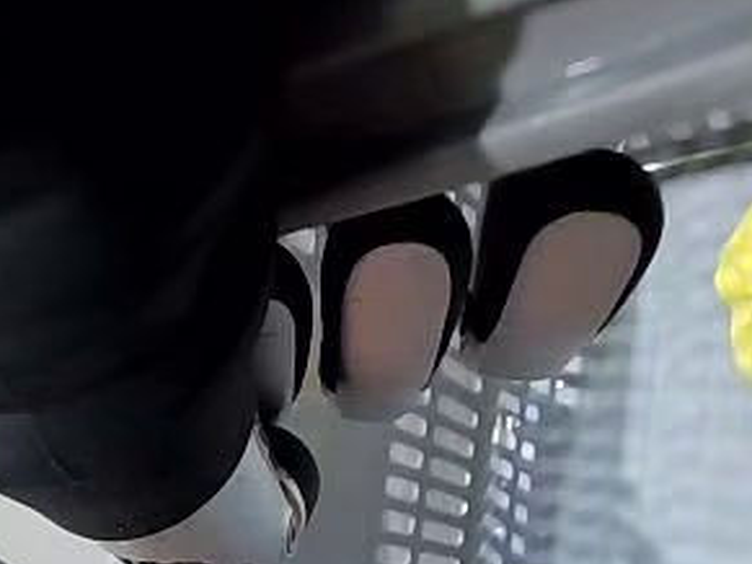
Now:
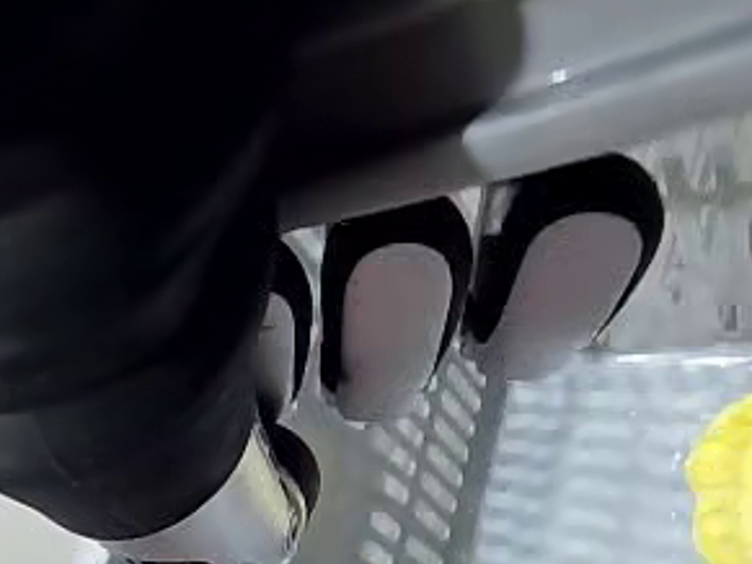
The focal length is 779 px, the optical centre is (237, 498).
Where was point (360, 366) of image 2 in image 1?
on the gripper
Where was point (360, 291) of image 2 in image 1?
on the gripper
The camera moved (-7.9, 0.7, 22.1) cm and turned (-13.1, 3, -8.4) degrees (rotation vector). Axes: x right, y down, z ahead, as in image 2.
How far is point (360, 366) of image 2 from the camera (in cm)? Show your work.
In image 1: it moves with the camera, so can't triangulate
Depth by eye ≈ 10.4 cm
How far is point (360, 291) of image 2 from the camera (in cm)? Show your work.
In image 1: it moves with the camera, so can't triangulate
Depth by eye ≈ 9.2 cm
